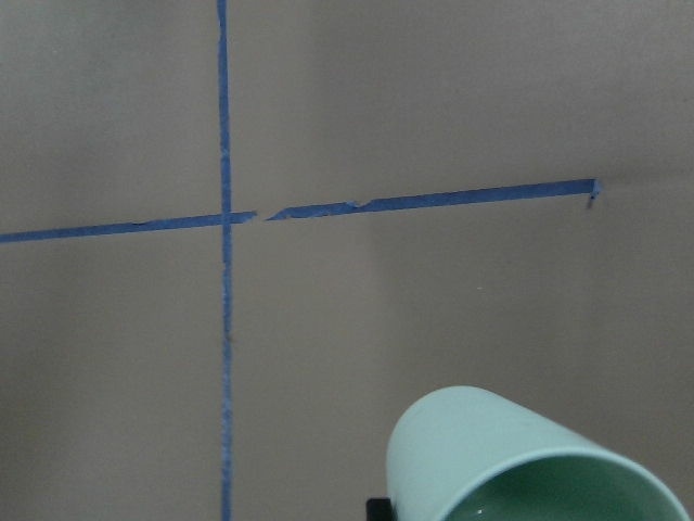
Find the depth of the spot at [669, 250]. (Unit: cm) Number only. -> 33.6
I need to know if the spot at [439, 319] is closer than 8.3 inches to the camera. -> no
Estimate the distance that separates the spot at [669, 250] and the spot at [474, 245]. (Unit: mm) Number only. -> 128
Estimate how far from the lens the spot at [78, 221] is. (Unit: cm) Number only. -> 52.0
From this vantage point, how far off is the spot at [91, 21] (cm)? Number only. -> 52.5
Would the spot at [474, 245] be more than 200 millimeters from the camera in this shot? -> yes
